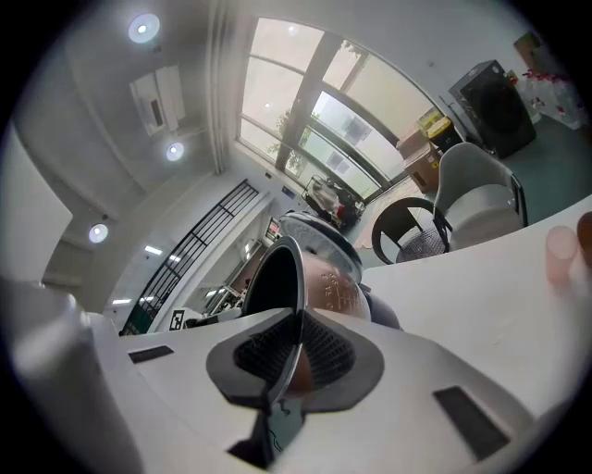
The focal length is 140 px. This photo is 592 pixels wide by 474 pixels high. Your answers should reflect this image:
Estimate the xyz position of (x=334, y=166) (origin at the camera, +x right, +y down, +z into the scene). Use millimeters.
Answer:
(1555, -3176, 5323)

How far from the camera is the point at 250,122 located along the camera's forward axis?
18.368 feet

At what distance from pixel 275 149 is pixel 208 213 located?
5379mm

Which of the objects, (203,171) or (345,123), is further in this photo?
(203,171)

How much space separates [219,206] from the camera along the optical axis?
26.496ft

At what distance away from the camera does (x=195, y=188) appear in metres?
7.811

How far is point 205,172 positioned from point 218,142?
2688 millimetres

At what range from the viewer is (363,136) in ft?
12.341

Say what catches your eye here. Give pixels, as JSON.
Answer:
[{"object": "pot", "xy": [318, 283]}, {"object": "small pinkish cup", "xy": [565, 252]}]

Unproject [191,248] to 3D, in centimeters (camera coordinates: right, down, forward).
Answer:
(-618.3, 35.7, 715.1)

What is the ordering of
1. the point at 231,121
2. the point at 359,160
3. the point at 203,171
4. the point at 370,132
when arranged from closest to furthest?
the point at 370,132, the point at 359,160, the point at 231,121, the point at 203,171

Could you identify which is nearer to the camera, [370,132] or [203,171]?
[370,132]

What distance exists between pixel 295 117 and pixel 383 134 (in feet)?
10.896

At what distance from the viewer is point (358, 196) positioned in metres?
5.799

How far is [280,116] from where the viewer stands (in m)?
4.745

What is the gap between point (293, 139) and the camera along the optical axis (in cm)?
530.2

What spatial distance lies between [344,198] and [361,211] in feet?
3.267

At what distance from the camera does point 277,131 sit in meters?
5.498
